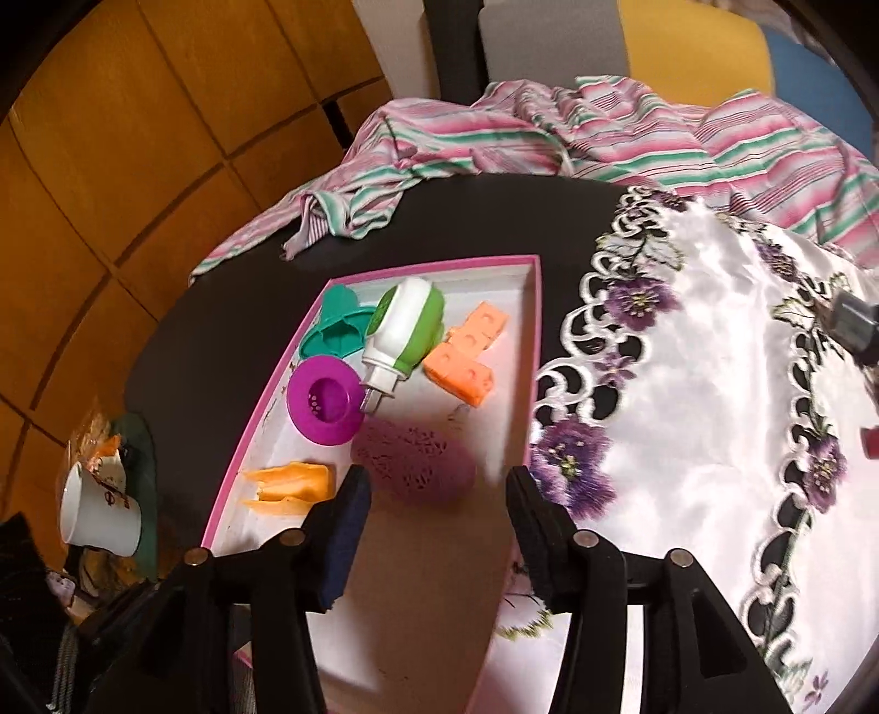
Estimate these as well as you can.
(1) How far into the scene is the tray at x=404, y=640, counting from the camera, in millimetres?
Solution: 135 mm
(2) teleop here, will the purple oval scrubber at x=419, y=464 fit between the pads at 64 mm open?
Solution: yep
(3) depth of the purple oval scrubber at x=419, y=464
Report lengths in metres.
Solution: 0.156 m
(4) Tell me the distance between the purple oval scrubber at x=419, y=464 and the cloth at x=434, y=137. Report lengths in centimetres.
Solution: 53.8 cm
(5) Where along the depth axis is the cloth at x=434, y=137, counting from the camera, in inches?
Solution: 17.8 in
